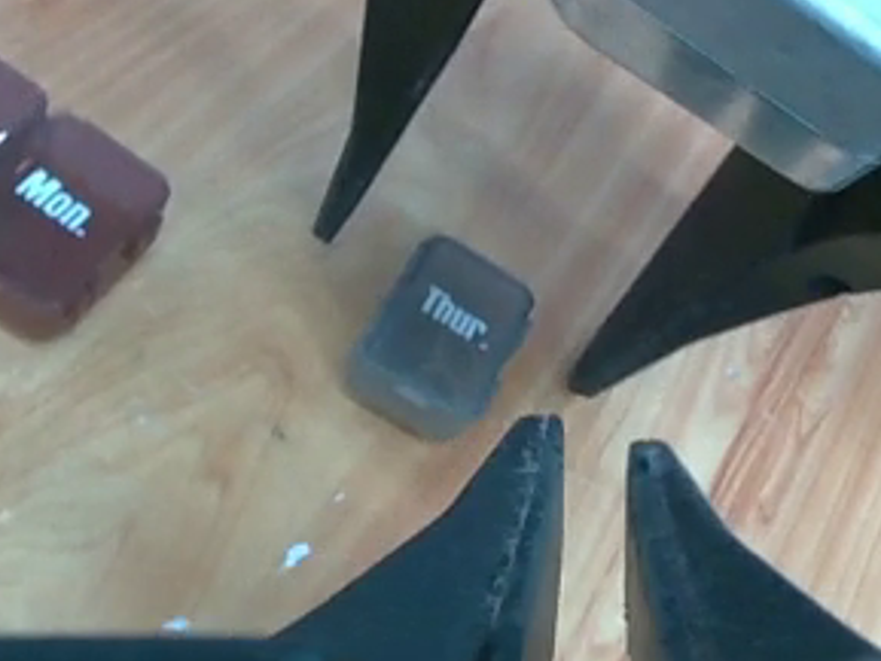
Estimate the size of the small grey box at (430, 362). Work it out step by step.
Actual span ≈ 4.1 cm
Edge pixels: (393, 423), (492, 262)
Apparent span = √((492 − 393)² + (423 − 262)²) = 189 px
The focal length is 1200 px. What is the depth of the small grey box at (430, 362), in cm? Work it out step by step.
Depth = focal length × actual span ÷ apparent span = 1200 × 4.1 ÷ 189 = 26.0 cm
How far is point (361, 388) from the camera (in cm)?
24.6
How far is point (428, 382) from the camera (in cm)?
24.1
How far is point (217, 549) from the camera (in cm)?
22.7
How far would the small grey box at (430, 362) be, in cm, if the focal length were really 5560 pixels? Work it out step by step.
Depth = focal length × actual span ÷ apparent span = 5560 × 4.1 ÷ 189 = 120.6 cm
